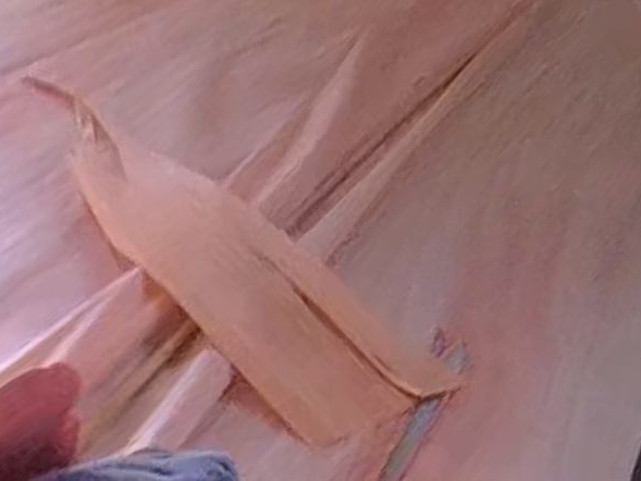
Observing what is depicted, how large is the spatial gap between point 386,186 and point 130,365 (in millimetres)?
539

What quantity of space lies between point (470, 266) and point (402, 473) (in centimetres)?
52.7

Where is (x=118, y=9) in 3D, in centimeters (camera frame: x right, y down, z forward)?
(-54.8, -62.7, 221.5)

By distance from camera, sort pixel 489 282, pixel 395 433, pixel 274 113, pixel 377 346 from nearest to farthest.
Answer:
1. pixel 395 433
2. pixel 377 346
3. pixel 489 282
4. pixel 274 113

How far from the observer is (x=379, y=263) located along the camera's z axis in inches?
54.01

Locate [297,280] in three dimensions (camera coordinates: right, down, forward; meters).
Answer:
(-0.029, 0.051, 1.036)

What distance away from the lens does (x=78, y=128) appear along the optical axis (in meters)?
1.338

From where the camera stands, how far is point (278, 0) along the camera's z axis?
174.6cm

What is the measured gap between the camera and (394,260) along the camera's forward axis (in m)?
1.358

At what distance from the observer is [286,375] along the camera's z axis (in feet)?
3.060

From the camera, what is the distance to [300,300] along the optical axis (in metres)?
1.014

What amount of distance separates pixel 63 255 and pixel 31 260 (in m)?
0.041

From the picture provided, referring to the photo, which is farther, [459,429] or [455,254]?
[455,254]

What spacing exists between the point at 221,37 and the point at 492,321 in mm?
931

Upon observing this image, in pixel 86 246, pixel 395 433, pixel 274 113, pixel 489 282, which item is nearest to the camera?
pixel 395 433

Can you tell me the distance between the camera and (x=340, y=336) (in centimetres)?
98.9

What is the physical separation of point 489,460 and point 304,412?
0.680 feet

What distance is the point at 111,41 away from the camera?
6.873 feet

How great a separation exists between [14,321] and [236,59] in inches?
35.78

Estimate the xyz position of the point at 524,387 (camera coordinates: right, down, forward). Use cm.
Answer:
(23.7, 17.2, 92.7)

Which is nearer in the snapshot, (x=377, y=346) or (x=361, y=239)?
(x=377, y=346)

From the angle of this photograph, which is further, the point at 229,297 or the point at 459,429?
the point at 229,297

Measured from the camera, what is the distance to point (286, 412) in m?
0.896
